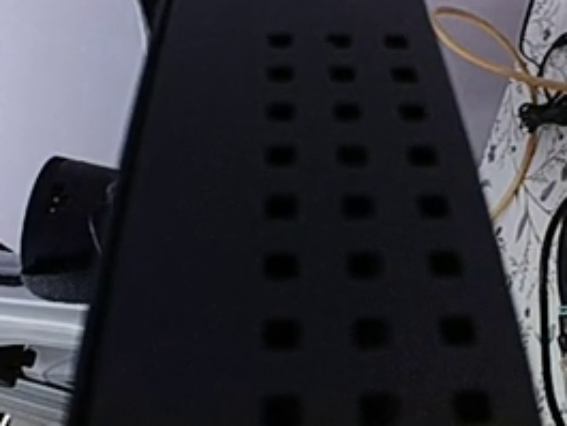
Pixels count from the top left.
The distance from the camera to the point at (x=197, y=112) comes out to 6 centimeters.
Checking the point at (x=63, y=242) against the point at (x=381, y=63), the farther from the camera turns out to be the point at (x=63, y=242).
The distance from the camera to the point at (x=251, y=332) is 5 centimeters.
